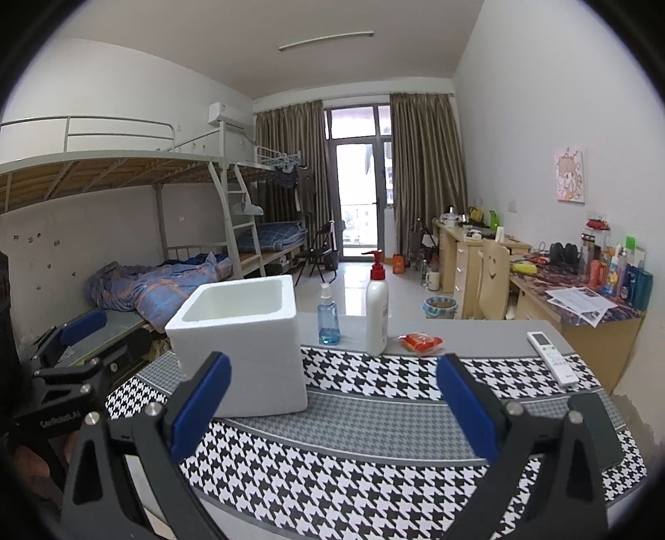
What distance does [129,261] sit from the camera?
74.62 inches

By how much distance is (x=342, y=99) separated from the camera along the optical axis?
3.38 metres

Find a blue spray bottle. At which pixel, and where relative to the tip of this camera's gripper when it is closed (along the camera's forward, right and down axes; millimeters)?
(328, 317), offset (384, -12, 34)

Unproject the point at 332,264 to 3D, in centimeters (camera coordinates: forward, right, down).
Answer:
(364.3, -1.6, -26.2)

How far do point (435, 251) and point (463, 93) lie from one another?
2.39m

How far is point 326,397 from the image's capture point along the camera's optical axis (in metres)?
0.37

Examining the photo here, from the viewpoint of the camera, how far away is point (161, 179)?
76.88 inches

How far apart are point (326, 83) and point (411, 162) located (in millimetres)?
1976

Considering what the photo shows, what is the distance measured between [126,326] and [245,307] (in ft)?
4.38

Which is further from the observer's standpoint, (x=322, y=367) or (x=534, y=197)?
(x=534, y=197)

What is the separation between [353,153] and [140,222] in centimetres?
323.5

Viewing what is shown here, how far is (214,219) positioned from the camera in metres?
3.17

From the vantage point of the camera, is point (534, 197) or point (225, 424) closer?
point (225, 424)

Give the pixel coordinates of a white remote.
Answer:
[552, 357]

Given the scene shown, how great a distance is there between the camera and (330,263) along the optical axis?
3627 mm

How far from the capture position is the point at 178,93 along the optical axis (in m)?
2.05

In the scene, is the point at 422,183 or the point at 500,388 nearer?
the point at 500,388

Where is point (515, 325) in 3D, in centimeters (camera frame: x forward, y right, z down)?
(51.2, 45.5, 10.6)

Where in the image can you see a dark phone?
(597, 428)

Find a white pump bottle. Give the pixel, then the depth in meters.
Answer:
(377, 307), 0.442 meters

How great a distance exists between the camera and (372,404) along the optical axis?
0.35 meters
